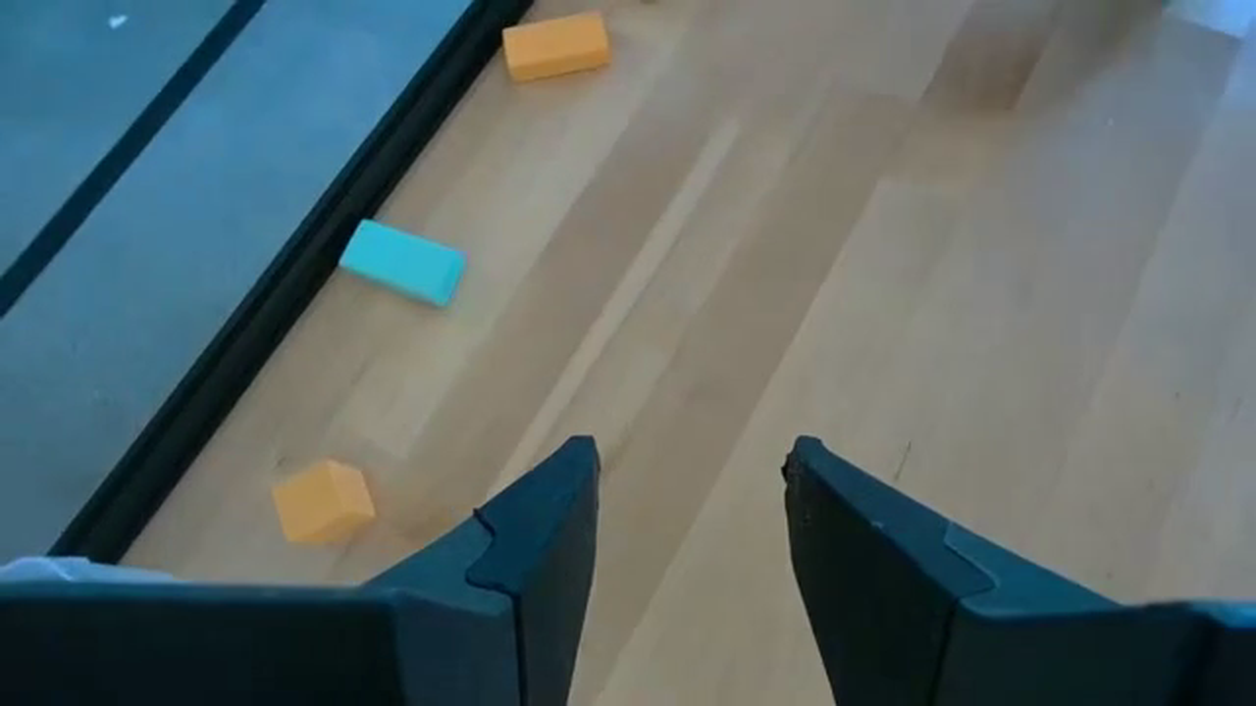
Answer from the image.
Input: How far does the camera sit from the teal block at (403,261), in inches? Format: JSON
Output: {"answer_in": 13.5}
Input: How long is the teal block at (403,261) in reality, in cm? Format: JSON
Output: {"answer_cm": 6.6}
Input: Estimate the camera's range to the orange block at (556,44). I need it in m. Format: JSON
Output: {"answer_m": 0.378}
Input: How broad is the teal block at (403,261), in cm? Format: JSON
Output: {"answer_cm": 3.1}
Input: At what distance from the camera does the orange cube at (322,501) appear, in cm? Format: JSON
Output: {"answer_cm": 29.1}
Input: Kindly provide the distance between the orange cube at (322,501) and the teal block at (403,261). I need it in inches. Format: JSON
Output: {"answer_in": 5.1}
